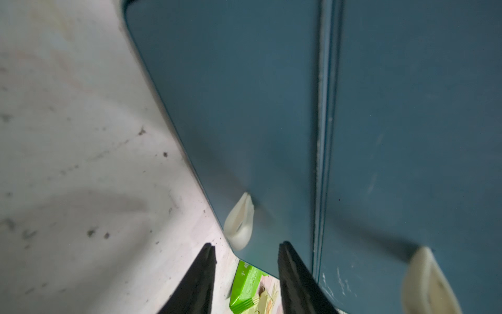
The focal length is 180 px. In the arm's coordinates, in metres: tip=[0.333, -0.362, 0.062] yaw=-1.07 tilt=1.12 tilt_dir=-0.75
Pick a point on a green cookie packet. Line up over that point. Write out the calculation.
Green cookie packet: pixel (246, 285)
Going straight down, the gripper lands at: (191, 231)
Offset right in the image: about 0.061 m
Offset up in the image: about -0.089 m
Image right, in the arm's axes = (cos(yaw), sin(yaw)) = (cos(-1.07), sin(-1.07)) = (0.480, -0.877)
Image up, in the arm's axes = (-sin(yaw), cos(yaw)) = (0.877, 0.480)
Move = offset right * image right + offset up * image up = 0.061 * (0.480, -0.877) + (-0.089) * (0.877, 0.480) = (-0.049, -0.096) m
Goal = tip + move = (0.333, -0.362) + (-0.049, -0.096) = (0.284, -0.458) m
Length of the move = sqrt((-0.049)^2 + (-0.096)^2) = 0.108 m
Lined up before the move (within 0.02 m)? 0.108 >= 0.02, so no
